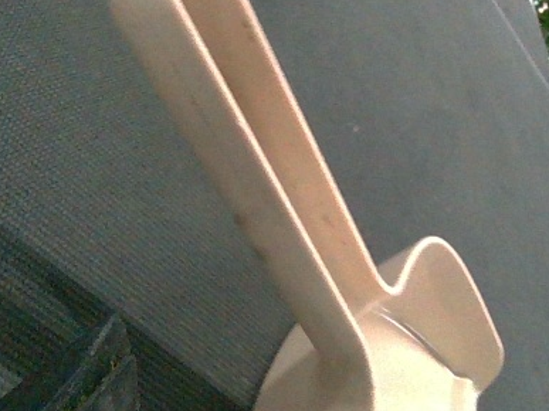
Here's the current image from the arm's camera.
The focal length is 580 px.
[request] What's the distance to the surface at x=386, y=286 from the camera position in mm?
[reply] The depth is 183 millimetres.
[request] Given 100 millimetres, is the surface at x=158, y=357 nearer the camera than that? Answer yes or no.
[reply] no
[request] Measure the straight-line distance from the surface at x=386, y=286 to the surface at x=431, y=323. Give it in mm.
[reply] Straight line: 136 millimetres.
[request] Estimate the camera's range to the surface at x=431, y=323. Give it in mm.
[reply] 304 millimetres or so.
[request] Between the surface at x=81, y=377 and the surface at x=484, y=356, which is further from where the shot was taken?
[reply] That would be the surface at x=484, y=356.
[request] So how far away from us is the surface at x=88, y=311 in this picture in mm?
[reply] About 174 millimetres.
